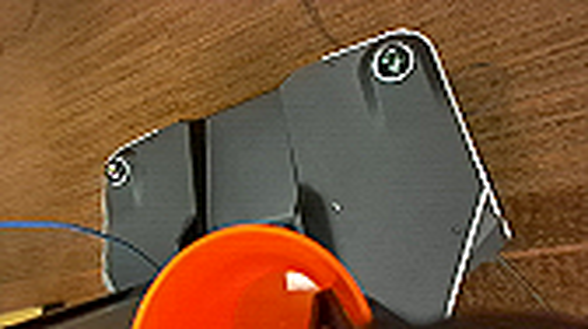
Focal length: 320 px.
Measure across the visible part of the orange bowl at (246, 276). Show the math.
True span ≈ 7.7 cm
Edges: (159, 276), (348, 276)
Apparent span = 348 − 159 = 189 px
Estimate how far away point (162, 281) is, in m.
0.130
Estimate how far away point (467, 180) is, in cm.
37.4
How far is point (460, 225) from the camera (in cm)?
36.5
